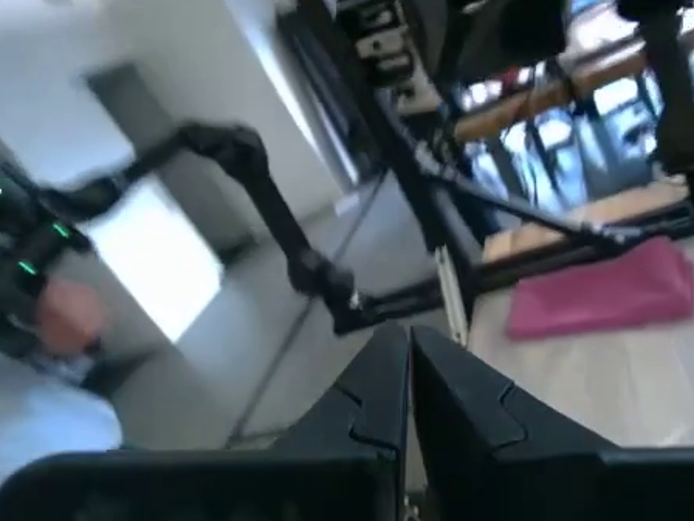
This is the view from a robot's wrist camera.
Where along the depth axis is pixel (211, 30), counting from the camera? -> Around 4.07 m
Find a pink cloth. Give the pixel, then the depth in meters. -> (606, 290), 0.65 m
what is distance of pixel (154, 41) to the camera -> Around 4.18 m
